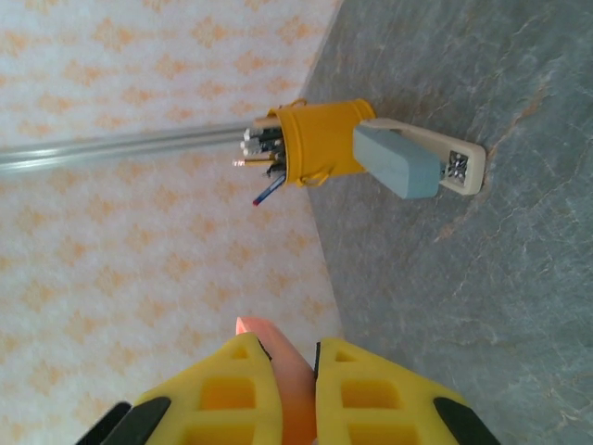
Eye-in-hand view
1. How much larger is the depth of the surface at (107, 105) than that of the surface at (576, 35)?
approx. 411 millimeters
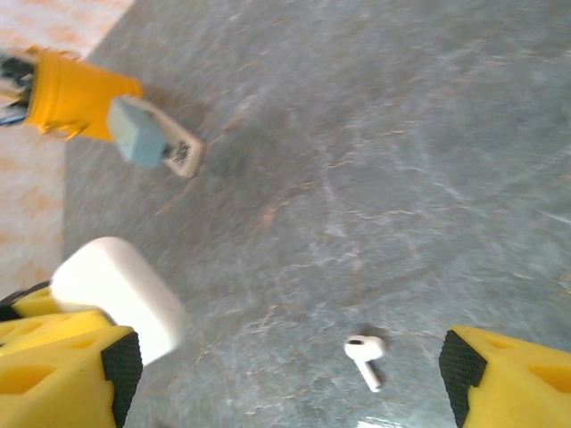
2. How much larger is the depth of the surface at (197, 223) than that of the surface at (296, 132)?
approx. 81 millimeters
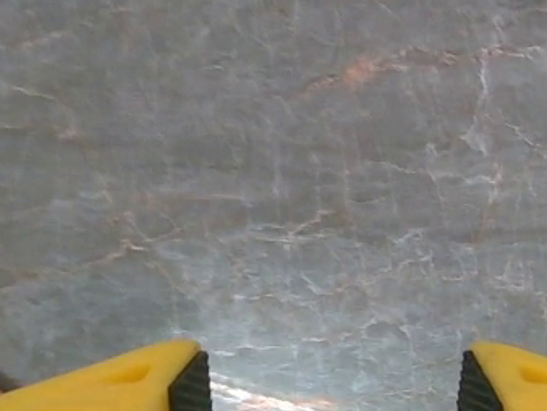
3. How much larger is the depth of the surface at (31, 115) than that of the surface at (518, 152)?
approx. 57 millimeters
